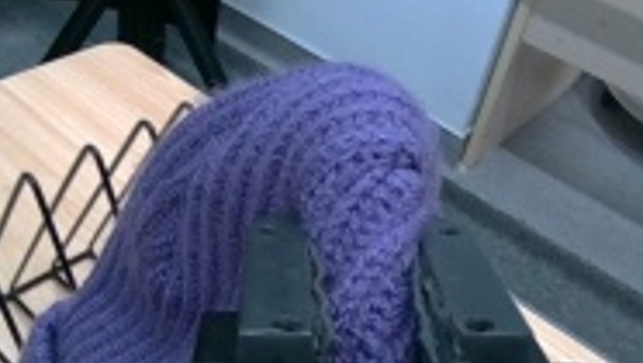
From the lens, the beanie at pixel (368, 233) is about 0.10 m away.
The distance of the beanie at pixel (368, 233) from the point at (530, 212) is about 1.55 m.
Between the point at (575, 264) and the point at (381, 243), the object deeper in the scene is the point at (575, 264).
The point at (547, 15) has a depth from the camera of 1.44 m.
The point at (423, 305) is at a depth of 0.09 m.
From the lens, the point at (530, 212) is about 1.59 m away.
